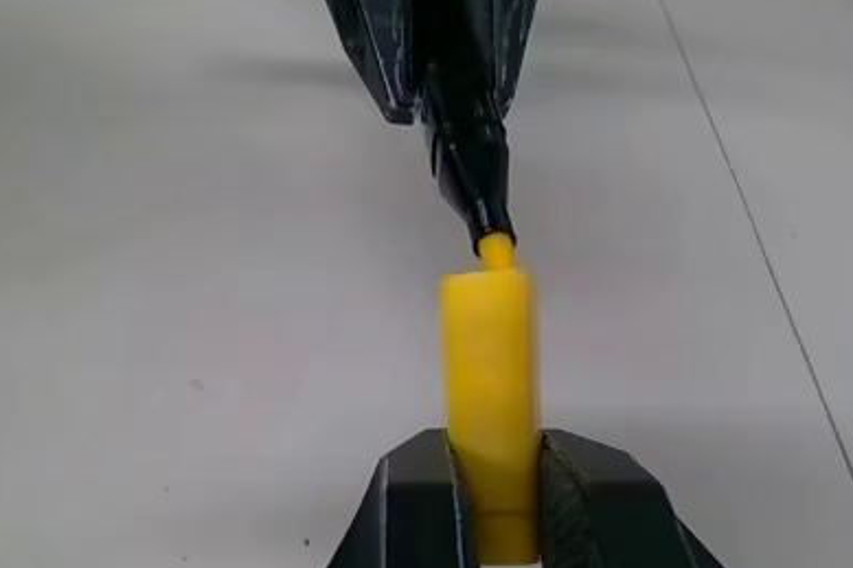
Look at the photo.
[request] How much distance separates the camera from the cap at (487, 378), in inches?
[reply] 3.6 in.
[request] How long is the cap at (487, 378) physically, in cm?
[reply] 3.7 cm.
